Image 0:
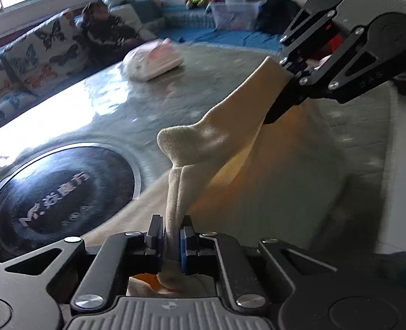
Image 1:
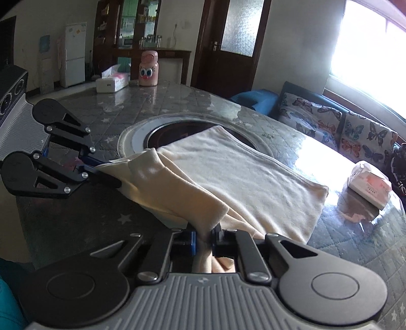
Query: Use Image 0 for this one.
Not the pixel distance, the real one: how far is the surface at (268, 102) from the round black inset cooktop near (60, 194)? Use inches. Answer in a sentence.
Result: Measured in 3D, the distance from the surface at (268, 102) to the round black inset cooktop near (60, 194) is 9.5 inches.
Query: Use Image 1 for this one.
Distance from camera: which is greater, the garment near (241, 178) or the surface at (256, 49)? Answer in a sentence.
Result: Between the garment near (241, 178) and the surface at (256, 49), the more distant from the lens is the surface at (256, 49).
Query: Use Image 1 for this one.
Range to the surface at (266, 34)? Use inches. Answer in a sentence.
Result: The z-distance from the camera to the surface at (266, 34) is 60.8 inches.
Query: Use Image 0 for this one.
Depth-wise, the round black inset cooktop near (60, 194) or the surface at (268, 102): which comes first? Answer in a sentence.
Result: Of the round black inset cooktop near (60, 194) and the surface at (268, 102), the camera is closer to the surface at (268, 102).
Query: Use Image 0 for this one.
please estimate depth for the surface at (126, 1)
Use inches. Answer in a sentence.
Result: The distance from the camera to the surface at (126, 1) is 78.4 inches.
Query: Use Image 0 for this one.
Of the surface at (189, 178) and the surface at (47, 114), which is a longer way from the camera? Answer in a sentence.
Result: Of the surface at (189, 178) and the surface at (47, 114), the more remote from the camera is the surface at (47, 114).
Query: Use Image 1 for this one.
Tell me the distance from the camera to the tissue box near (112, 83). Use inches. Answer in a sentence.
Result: Along the camera's viewing axis, the tissue box near (112, 83) is 22.3 inches out.
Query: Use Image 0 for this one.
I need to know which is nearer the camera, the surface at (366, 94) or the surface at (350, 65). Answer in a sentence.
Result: Looking at the surface at (366, 94) and the surface at (350, 65), what sits nearer the lens is the surface at (350, 65).
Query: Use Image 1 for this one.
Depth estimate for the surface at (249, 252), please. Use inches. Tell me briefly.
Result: The surface at (249, 252) sits 2.9 inches from the camera.
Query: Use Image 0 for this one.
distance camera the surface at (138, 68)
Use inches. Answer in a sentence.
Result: The camera sees the surface at (138, 68) at a depth of 20.3 inches.
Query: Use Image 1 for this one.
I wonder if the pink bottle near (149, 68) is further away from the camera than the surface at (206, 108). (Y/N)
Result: Y.
